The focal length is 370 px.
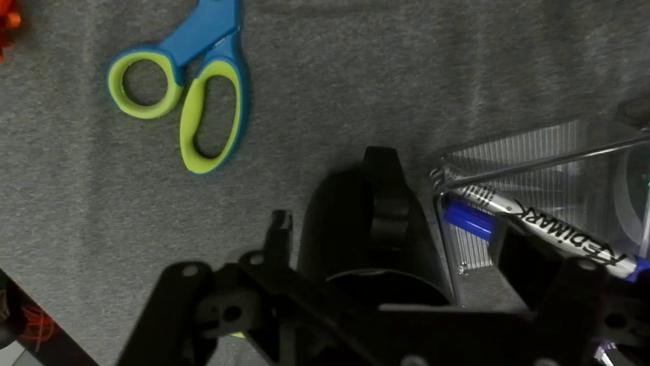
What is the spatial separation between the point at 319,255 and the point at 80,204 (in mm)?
205

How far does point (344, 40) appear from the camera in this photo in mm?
209

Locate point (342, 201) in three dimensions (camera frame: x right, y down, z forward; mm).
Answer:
(9, 9, 200)

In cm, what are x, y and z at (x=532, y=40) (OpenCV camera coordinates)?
(11.3, -7.9, 20.4)

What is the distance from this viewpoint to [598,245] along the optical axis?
0.697ft

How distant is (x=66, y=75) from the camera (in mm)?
227

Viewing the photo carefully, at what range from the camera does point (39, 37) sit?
0.217 m

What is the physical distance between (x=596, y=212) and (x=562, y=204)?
22 mm

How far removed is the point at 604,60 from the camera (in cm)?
20.6

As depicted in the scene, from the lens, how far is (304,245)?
0.198m

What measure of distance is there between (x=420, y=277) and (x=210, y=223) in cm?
17.6

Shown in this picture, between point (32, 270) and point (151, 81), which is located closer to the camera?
point (151, 81)

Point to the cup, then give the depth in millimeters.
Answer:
(330, 228), 184 millimeters

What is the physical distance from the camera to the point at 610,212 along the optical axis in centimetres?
24.3

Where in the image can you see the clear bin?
(543, 164)

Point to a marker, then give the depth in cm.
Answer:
(563,231), 21.8 cm

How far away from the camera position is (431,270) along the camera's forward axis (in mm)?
163

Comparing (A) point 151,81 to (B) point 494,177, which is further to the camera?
(B) point 494,177

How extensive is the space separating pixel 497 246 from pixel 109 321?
340 millimetres

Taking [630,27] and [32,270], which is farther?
[32,270]
